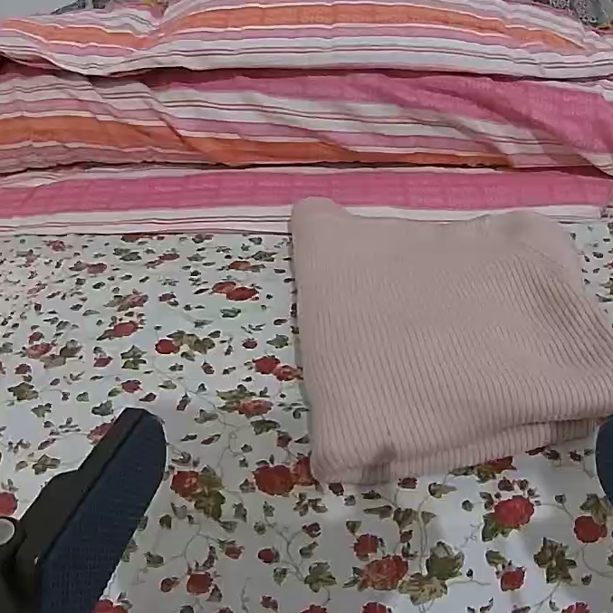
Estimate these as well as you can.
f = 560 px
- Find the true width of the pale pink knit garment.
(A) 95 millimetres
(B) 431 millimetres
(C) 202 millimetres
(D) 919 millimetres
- C
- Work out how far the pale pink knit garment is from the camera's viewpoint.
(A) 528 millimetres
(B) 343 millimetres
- B
